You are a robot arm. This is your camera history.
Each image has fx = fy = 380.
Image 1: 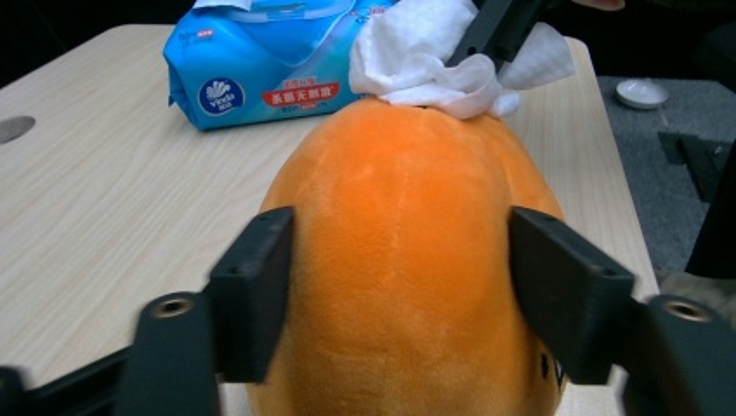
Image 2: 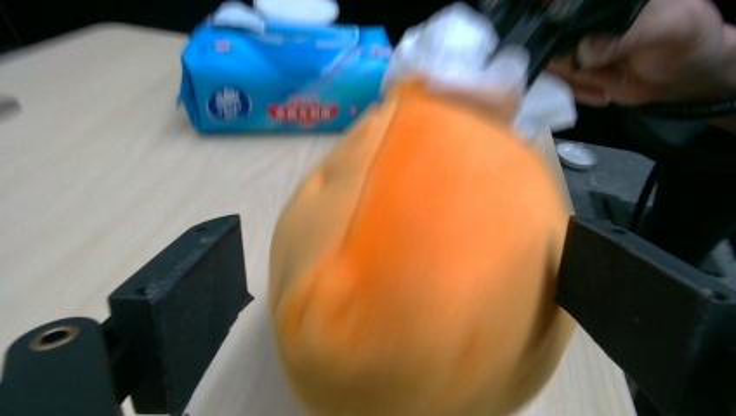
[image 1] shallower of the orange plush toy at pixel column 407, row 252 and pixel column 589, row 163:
orange plush toy at pixel column 407, row 252
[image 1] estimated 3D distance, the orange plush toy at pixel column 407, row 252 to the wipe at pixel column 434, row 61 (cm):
6.8
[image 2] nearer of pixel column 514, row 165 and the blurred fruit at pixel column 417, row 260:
blurred fruit at pixel column 417, row 260
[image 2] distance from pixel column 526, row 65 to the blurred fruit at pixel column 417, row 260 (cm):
9.2
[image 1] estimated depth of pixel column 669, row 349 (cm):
5.5
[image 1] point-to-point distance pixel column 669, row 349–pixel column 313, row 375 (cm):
6.1
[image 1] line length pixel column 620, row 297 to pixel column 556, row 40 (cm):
11.0
